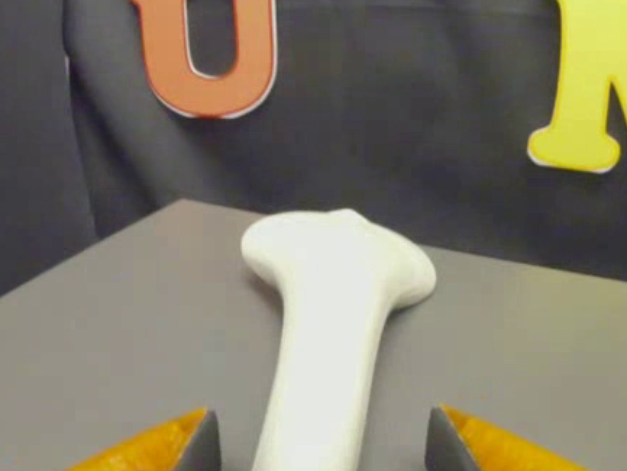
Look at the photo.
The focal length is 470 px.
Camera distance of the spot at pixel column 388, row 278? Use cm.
23.1 cm
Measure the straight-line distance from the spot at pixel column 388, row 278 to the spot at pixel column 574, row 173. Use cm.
41.2 cm
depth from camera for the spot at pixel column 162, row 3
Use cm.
59.8 cm
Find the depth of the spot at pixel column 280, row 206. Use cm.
69.2 cm
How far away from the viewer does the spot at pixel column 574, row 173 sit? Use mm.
508 mm
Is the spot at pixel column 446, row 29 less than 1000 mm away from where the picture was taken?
yes
